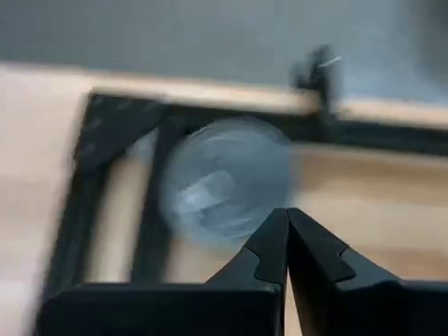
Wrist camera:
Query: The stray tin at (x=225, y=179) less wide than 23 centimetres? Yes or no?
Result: yes
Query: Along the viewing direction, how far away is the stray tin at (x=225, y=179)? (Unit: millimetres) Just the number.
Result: 218
